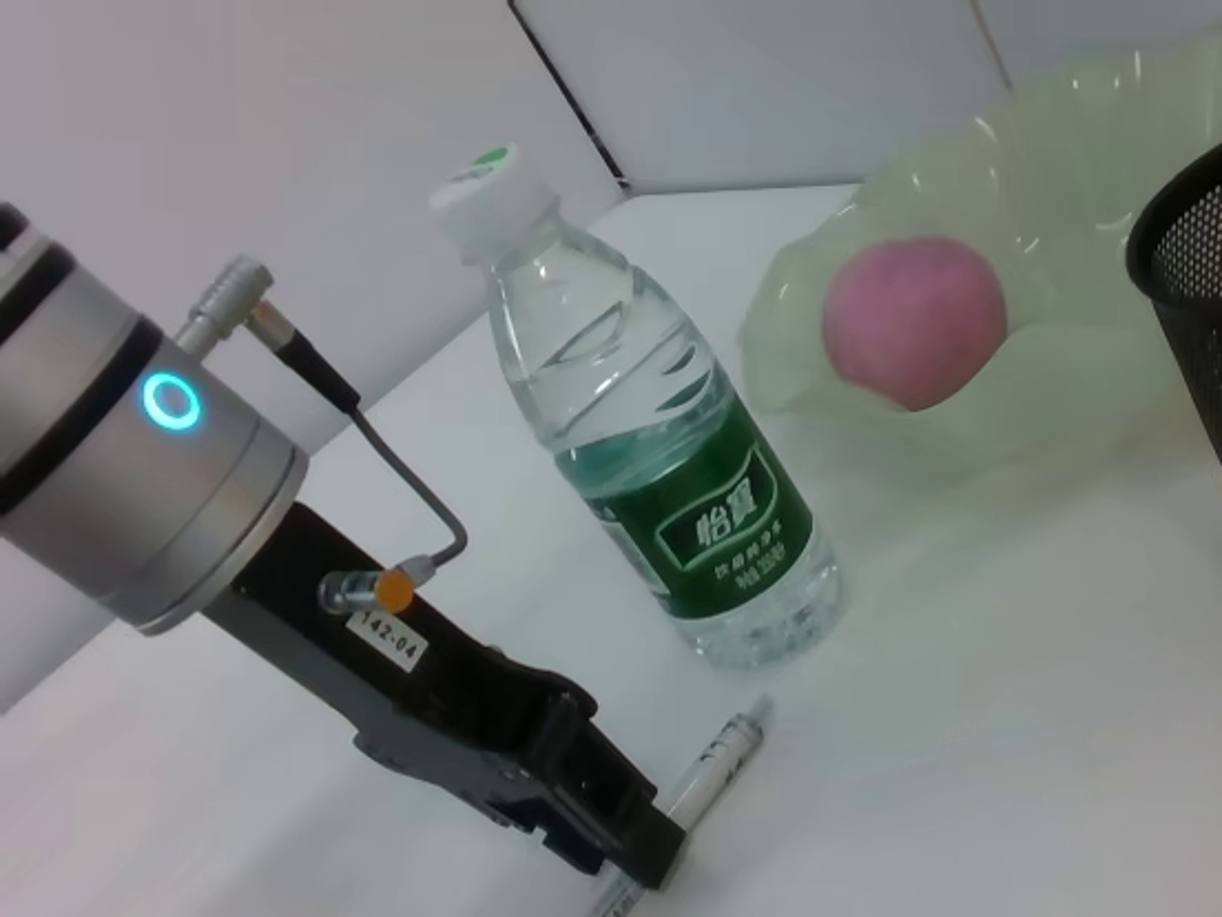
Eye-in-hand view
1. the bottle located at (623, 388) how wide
About 0.057m.
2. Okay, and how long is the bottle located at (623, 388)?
About 0.180m.
